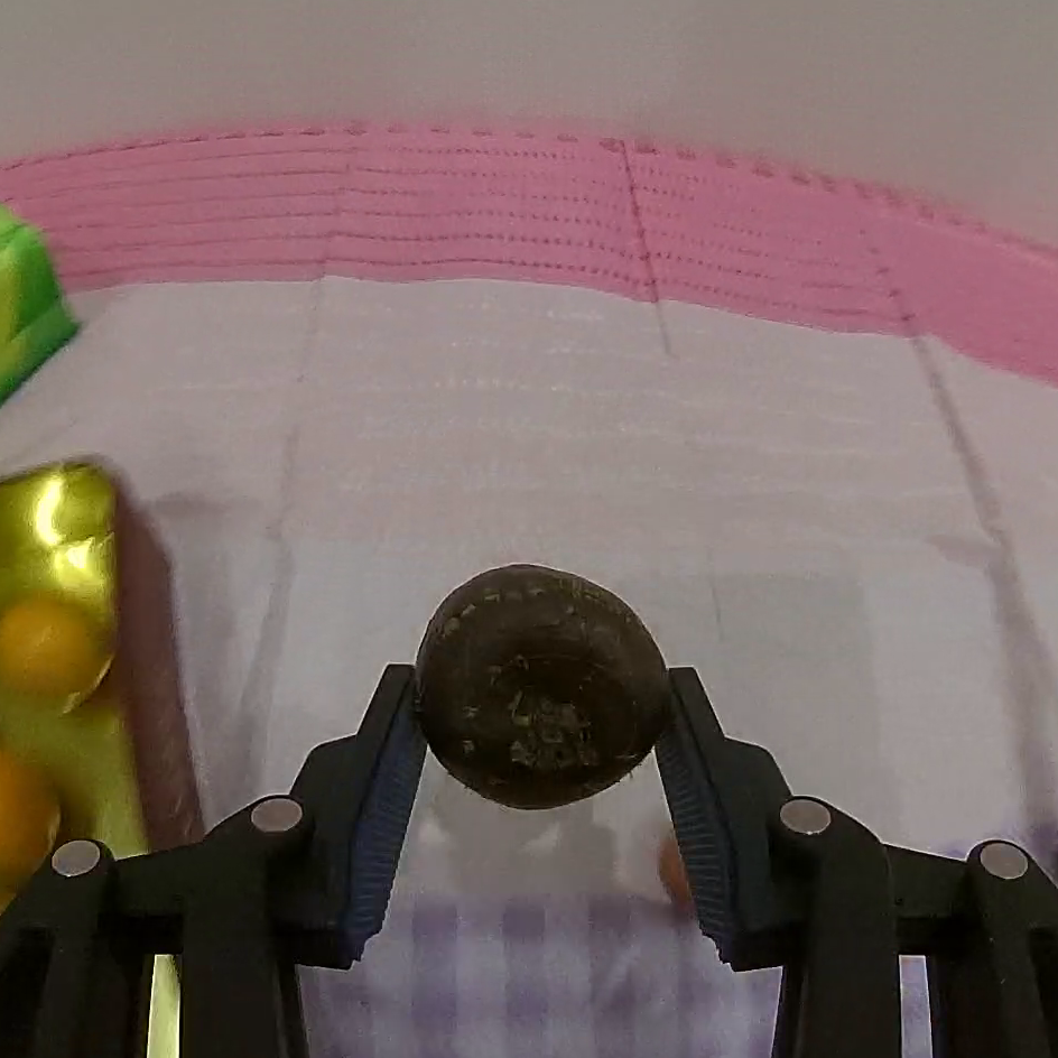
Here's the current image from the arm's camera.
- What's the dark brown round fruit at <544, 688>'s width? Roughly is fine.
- 0.04 metres or so.
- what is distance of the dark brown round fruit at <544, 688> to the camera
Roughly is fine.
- The camera is 0.10 metres from the dark brown round fruit at <544, 688>.
